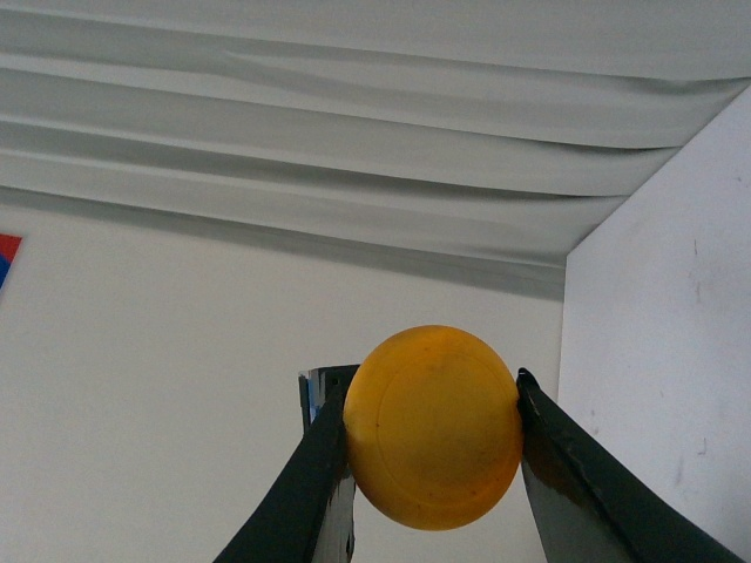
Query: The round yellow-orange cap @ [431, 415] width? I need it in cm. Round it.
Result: 3 cm, roughly.
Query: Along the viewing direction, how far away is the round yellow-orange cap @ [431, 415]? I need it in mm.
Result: The camera is 86 mm from the round yellow-orange cap @ [431, 415].
